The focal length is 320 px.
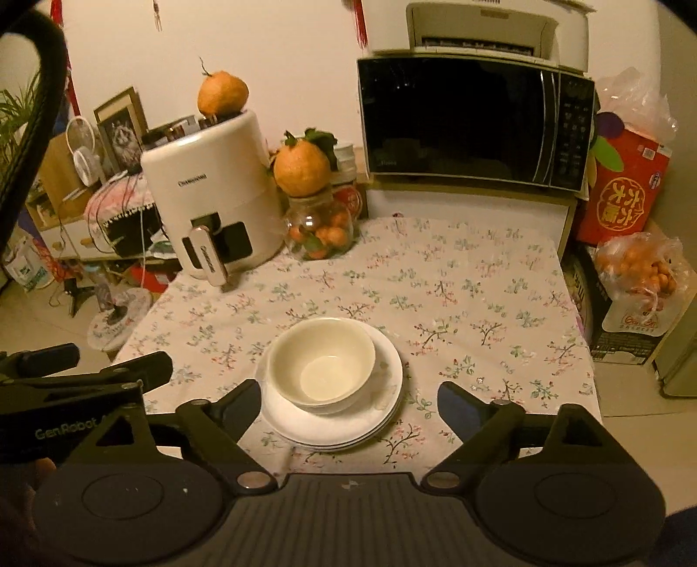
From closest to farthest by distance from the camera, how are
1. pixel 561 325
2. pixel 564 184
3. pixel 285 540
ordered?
pixel 285 540
pixel 561 325
pixel 564 184

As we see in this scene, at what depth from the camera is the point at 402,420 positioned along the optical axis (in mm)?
365

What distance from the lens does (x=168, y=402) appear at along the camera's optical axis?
411mm

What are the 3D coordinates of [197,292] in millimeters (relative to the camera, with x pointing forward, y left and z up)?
(594, 307, 29)

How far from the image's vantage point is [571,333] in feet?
1.361

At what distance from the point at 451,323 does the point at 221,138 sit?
0.475 m

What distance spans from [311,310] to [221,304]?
0.176 meters

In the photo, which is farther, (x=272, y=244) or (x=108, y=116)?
(x=108, y=116)

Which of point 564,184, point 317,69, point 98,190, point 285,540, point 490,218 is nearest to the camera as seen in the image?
point 285,540

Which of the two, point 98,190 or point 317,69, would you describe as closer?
point 317,69

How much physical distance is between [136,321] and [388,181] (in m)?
0.789

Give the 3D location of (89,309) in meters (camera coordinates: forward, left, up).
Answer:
(1.176, 1.258, -0.013)

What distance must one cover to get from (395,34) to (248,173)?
36.7 centimetres

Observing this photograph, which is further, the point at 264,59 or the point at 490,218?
the point at 264,59

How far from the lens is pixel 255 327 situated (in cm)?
50.6

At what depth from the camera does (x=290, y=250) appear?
0.626m

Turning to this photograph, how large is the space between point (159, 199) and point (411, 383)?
1.779 ft

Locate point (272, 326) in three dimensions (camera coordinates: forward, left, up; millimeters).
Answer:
(504, 126, -31)

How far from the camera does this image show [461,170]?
56.8 cm

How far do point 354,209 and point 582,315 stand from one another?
0.685 m

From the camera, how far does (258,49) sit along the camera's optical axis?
719 mm

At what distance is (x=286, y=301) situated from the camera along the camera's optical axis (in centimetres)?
54.3

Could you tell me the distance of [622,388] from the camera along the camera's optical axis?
0.634 meters
